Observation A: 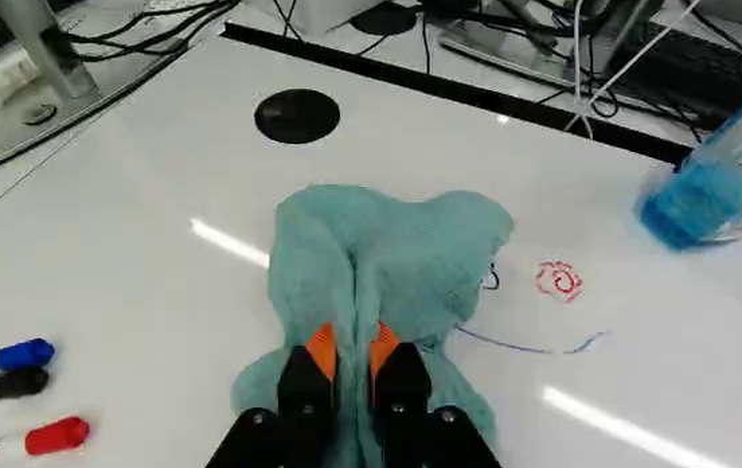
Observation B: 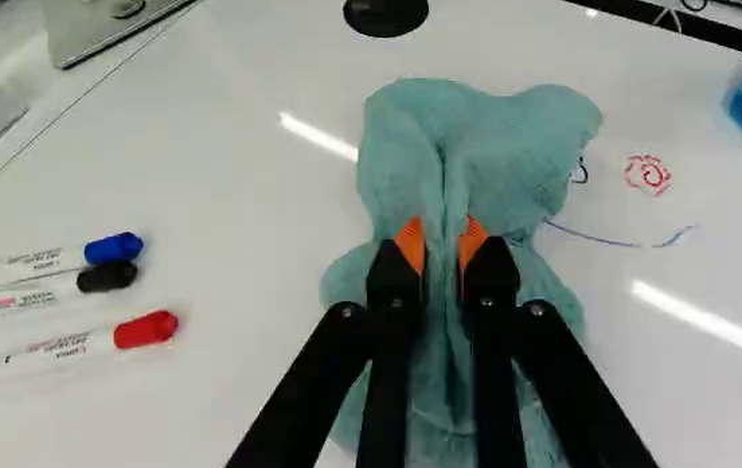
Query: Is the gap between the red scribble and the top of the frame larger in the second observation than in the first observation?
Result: no
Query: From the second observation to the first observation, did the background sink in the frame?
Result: yes
